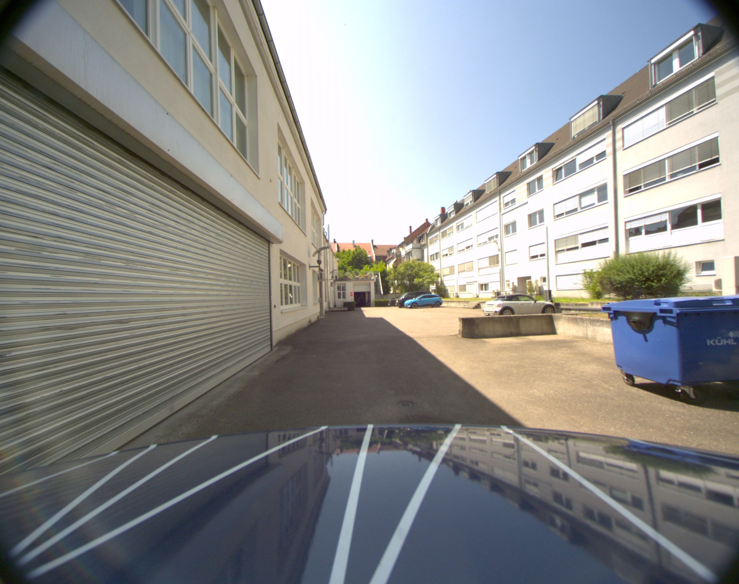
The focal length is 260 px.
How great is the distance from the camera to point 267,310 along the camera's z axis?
7.38m

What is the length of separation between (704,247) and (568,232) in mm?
8032

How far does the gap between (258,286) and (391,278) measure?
3740cm

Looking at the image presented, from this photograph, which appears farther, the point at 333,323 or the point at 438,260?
the point at 438,260

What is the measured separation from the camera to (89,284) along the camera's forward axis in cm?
244

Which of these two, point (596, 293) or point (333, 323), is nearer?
point (333, 323)

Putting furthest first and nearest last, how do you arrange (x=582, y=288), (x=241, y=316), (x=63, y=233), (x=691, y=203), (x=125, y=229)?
(x=582, y=288)
(x=691, y=203)
(x=241, y=316)
(x=125, y=229)
(x=63, y=233)

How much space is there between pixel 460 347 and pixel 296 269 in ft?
27.7

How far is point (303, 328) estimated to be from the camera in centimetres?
1240

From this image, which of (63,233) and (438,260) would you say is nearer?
(63,233)

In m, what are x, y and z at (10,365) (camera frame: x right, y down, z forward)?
(-2.63, 0.51, 1.89)

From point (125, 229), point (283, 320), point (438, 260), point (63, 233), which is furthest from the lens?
point (438, 260)

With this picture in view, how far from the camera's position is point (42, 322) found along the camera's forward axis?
82.7 inches

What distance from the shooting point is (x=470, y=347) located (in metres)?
7.64

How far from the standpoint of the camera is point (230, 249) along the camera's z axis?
528cm

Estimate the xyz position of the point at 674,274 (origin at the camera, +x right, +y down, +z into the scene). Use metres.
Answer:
(13.62, -0.91, 11.66)

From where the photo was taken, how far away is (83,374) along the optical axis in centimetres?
239

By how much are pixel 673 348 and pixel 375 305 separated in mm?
32418

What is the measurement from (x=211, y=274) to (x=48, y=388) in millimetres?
2674

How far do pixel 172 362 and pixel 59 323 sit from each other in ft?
5.06

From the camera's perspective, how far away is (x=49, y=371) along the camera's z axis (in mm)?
2129

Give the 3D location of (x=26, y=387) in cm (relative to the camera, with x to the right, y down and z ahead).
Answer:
(-264, 71, 199)

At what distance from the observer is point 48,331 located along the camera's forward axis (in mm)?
2142
